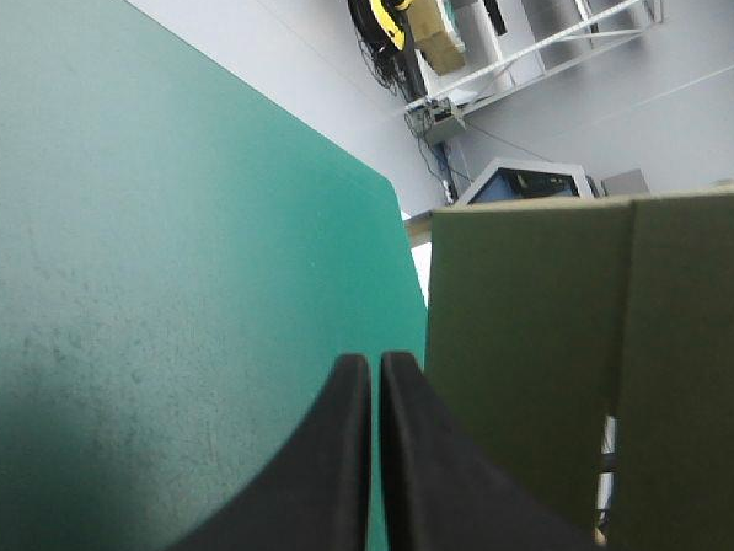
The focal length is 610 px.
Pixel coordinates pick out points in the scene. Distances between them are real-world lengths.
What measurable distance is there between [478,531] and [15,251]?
1.196ft

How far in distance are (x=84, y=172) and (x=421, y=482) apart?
41.2cm

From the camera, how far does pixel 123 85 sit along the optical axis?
1.586 feet

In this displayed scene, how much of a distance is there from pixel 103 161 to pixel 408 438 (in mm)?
418

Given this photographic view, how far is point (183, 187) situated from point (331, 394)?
44.8 centimetres

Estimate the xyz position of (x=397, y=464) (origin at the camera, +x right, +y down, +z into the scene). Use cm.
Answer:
(0.4, 2.6, 8.7)

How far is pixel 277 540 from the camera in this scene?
6.3cm

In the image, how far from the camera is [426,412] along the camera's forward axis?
9.3 centimetres

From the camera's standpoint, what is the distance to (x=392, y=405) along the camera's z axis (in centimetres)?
9.6

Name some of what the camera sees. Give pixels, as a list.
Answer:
- board (534, 354)

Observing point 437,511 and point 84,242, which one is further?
point 84,242

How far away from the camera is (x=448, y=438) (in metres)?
0.086

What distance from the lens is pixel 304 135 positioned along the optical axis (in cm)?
77.0

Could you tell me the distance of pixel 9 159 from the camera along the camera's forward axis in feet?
1.217

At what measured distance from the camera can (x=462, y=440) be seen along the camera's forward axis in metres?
0.086

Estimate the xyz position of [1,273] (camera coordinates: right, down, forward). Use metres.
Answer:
(-0.203, -0.001, 0.344)
